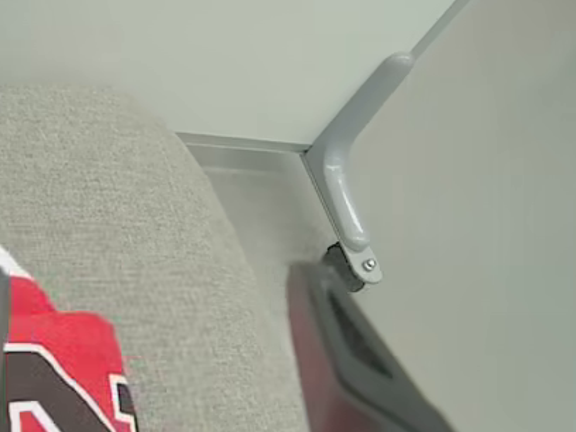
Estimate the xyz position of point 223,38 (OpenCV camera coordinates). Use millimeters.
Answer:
(-66, -183, 727)

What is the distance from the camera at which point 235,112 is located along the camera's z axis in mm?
836

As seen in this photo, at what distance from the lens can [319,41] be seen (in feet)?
2.60

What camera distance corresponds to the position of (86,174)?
310 mm

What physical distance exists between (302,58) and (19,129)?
53.7cm

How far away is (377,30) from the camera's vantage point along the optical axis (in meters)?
0.82

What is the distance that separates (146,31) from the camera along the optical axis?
67.6 centimetres

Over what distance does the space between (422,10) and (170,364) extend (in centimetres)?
65.0

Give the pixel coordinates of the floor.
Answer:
(559, 316)

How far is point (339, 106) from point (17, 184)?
25.91 inches

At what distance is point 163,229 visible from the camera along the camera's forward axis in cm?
31.7

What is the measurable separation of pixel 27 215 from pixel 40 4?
0.39 meters

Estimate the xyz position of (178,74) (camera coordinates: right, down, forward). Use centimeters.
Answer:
(-11.5, -15.2, 74.3)

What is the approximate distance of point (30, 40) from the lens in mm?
619

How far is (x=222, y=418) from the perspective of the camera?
0.27 metres
